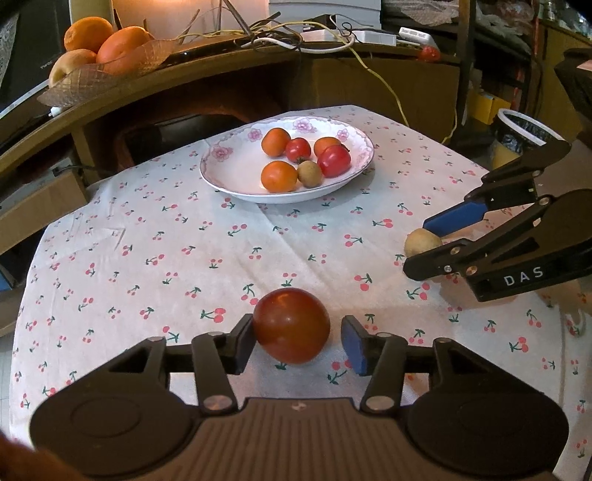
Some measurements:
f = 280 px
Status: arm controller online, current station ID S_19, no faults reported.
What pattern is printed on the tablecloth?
Small red cherries with green leaves

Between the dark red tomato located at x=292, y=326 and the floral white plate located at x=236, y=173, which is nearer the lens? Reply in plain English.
Looks like the dark red tomato.

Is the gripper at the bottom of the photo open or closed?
The gripper is open, with its fingers apart on either side of a tomato.

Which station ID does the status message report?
The status message reports station ID S_19.

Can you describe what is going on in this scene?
A gripper is positioned around a dark red tomato on a table covered with a patterned cloth, and a plate of small tomatoes and other small round items sits further back. On the right, another gripper holds a small tan round object. Behind the table is a wooden desk with a bowl of orange fruit, cables and other clutter.

